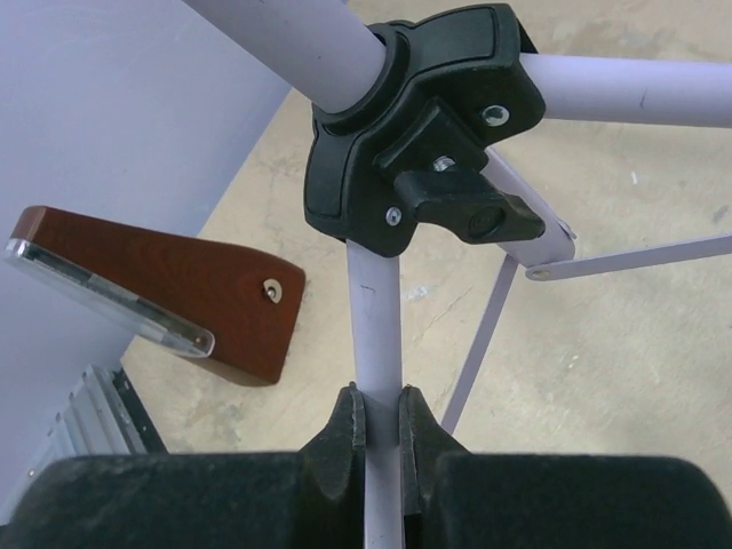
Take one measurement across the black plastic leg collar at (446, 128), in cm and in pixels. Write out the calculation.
True span ≈ 5.3 cm
Edges: (312, 146), (541, 117)
Span in pixels = √((541 − 312)² + (146 − 117)²) = 231 px
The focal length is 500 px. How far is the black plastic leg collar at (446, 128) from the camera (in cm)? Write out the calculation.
Distance = focal length × true span / span in pixels = 500 × 5.3 / 231 = 11.5 cm
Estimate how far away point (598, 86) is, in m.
0.109
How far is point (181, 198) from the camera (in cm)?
57.6
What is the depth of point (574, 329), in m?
0.288
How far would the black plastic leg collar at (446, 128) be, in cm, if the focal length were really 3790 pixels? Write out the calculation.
Distance = focal length × true span / span in pixels = 3790 × 5.3 / 231 = 87.0 cm
